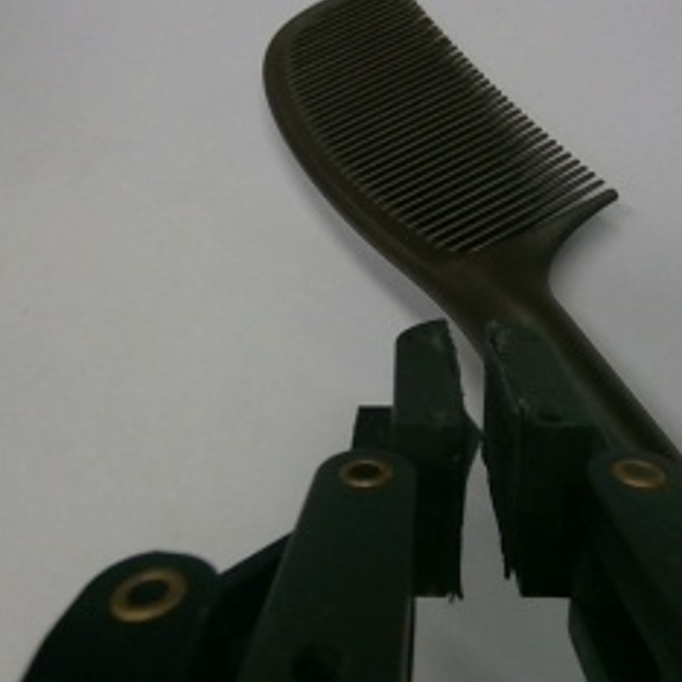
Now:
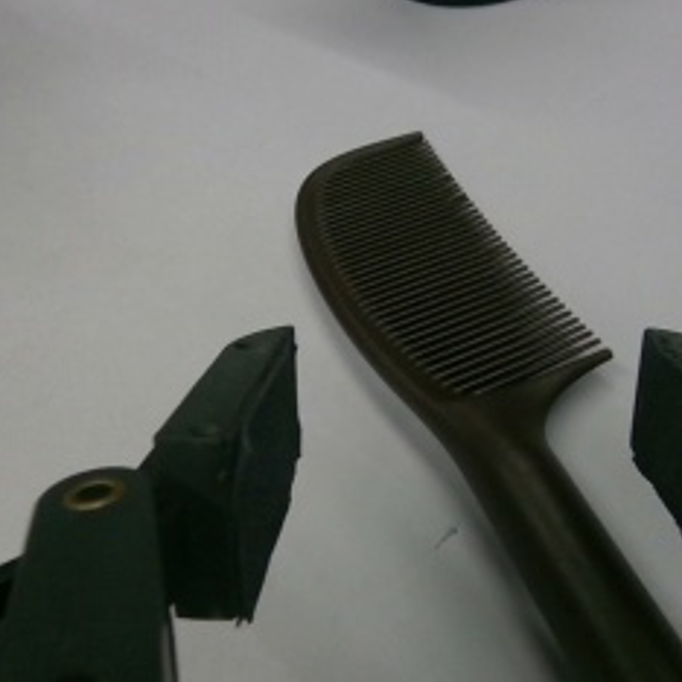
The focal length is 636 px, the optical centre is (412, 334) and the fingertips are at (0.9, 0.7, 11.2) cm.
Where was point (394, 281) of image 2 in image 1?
[376, 141]
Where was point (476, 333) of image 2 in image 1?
[468, 188]
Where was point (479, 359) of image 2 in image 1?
[473, 215]
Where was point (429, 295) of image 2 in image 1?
[415, 153]
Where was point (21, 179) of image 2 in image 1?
out of view
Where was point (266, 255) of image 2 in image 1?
[238, 129]
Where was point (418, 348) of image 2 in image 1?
[407, 210]
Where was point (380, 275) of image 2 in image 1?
[360, 137]
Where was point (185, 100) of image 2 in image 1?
out of view
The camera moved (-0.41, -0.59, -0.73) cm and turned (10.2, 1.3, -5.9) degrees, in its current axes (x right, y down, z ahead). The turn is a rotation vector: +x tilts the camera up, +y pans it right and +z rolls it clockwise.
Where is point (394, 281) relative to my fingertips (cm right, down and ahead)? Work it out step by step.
Same point in image 1: (376, 141)
Lens distortion: small
With the camera's turn undone = (376, 141) rotated by (-10.2, -1.3, 5.9) degrees = (377, 256)
Disparity in y = 256 − 281 = -25 px
Pixels from centre = 256 − 334 = -78 px
Depth = (focal length × move down − pixels from centre × move ahead) / disparity = (636 × (-0.59) − (-78) × (-0.73)) / (-25) = (-375.24 − 56.94) / (-25) = -432.18 / (-25) = 17.3 cm
Right of the camera = (x − centre x) × depth / focal length = (394 − 412) × 17.3 / 636 = -0.5 cm
Down from the camera = (y − centre y) × depth / focal length = (281 − 334) × 17.3 / 636 = -1.4 cm
Offset = (right, down, depth) − fingertips = (-0.5, -1.4, 17.3) − (0.9, 0.7, 11.2) = (-1.4, -2.1, 6.1) cm
Between the fingers? no
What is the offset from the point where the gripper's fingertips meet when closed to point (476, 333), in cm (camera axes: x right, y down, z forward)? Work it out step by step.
Same point in image 1: (468, 188)
Lens distortion: small
With the camera's turn undone = (468, 188) rotated by (-10.2, -1.3, 5.9) degrees = (461, 309)
Disparity in y = 309 − 333 = -24 px
Pixels from centre = 309 − 334 = -25 px
Depth = (focal length × move down − pixels from centre × move ahead) / disparity = (636 × (-0.59) − (-25) × (-0.73)) / (-24) = (-375.24 − 18.25) / (-24) = -393.49 / (-24) = 16.4 cm
Right of the camera = (x − centre x) × depth / focal length = (476 − 412) × 16.4 / 636 = 1.7 cm
Down from the camera = (y − centre y) × depth / focal length = (333 − 334) × 16.4 / 636 = 0.0 cm
Offset = (right, down, depth) − fingertips = (1.7, 0.0, 16.4) − (0.9, 0.7, 11.2) = (0.8, -0.7, 5.2) cm
Between the fingers? no
